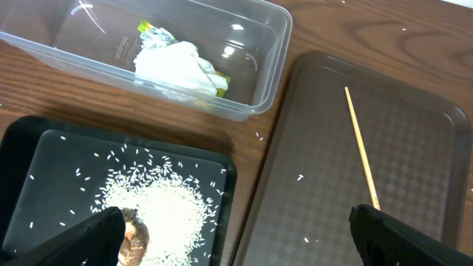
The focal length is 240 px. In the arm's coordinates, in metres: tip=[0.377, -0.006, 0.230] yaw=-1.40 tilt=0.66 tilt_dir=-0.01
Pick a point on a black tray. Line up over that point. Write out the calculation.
Black tray: at (49, 147)
Spot straight below the gripper: (212, 191)
Gap right in the picture ≈ -0.214 m
Gap up in the picture ≈ 0.054 m
Picture right, in the arm's axes = (cos(yaw), sin(yaw)) = (cos(-1.40), sin(-1.40)) = (0.170, -0.985)
Picture up, in the arm's axes = (-sin(yaw), cos(yaw)) = (0.985, 0.170)
Move = gap right * picture right + gap up * picture up = -0.214 * (0.170, -0.985) + 0.054 * (0.985, 0.170) = (0.017, 0.220) m
Target = tip + move = (0.377, -0.006) + (0.017, 0.220) = (0.394, 0.214) m
Length of the move = sqrt(0.017^2 + 0.220^2) = 0.221 m
Lined up to begin with (within 0.02 m)? 0.221 >= 0.02, so no
